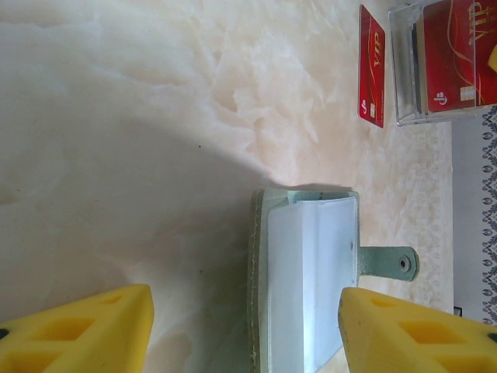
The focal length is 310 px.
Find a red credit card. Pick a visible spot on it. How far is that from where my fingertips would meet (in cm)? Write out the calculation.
Where the fingertips would meet: at (246, 300), depth ≈ 9.4 cm
Red credit card: at (371, 34), depth ≈ 24.4 cm
Forward = object depth − fingertip depth = 24.4 − 9.4 = 15.0 cm
Right of the fingertips ≈ 10.3 cm
Down from the fingertips ≈ -15.9 cm
Straight-line distance = √(forward² + right² + down²) = √(15.0² + 10.3² + (-15.9)²) = 24.2 cm
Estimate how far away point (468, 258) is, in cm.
58.3
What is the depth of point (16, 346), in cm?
5.8
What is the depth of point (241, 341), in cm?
13.6
